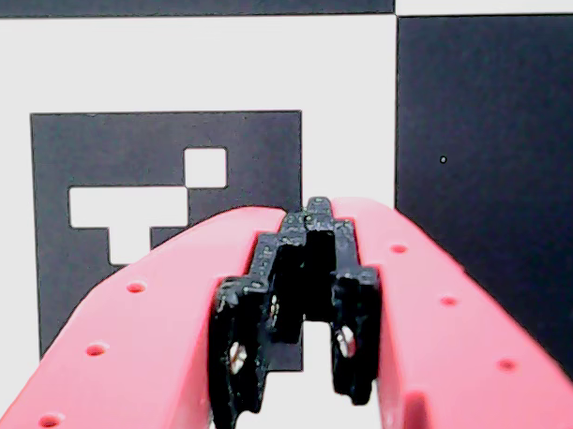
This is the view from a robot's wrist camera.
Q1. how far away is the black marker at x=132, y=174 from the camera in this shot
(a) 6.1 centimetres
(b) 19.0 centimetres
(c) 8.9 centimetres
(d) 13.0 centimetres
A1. d

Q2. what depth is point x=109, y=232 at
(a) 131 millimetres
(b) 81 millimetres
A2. a

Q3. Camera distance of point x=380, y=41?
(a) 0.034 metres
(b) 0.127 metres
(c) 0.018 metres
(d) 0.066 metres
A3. b

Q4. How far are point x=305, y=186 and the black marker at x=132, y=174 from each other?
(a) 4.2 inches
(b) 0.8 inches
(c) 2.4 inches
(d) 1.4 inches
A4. d

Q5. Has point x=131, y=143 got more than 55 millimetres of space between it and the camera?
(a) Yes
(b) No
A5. a

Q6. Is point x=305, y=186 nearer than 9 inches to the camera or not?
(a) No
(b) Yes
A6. b

